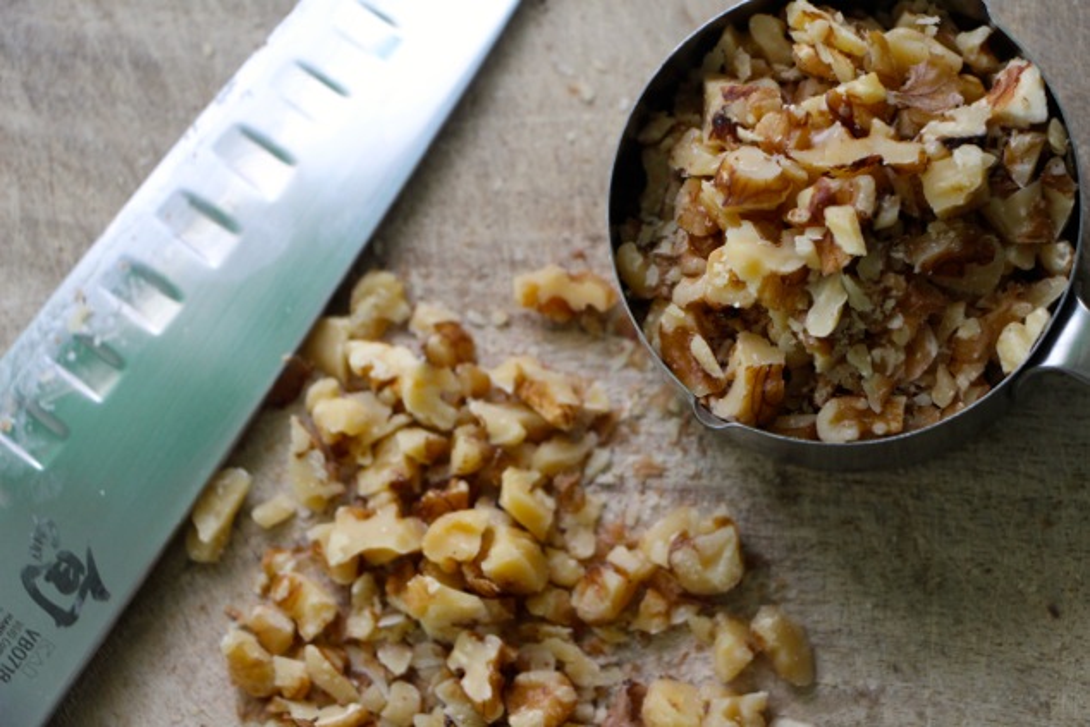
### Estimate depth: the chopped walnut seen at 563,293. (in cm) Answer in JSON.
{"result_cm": 40.6}

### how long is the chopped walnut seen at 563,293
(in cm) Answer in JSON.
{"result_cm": 1.9}

